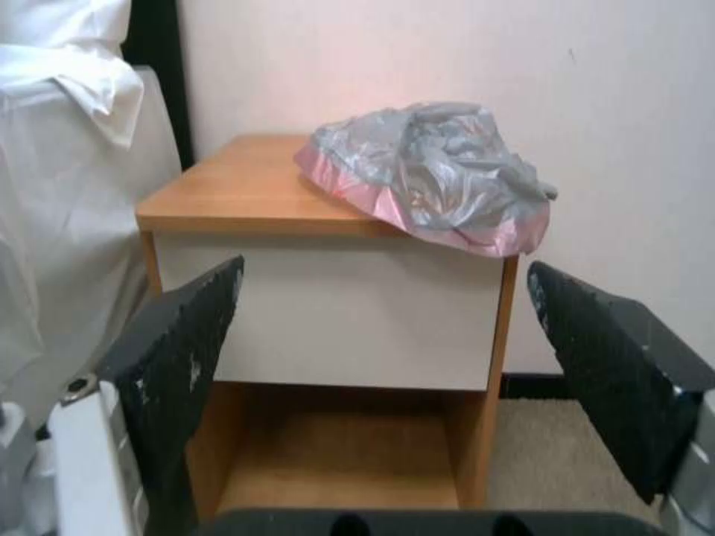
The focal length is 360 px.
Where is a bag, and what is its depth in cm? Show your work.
Pixel: (432, 176)
Edges: (342, 121), (549, 219)
Size in pixels = √((549 − 342)² + (219 − 121)²) = 229 px
Physical size ≈ 21.8 cm
Depth = focal length × physical size / size in pixels = 360 × 21.8 / 229 = 34.3 cm
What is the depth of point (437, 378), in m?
0.411
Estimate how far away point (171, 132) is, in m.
0.591
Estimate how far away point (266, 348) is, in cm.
41.0
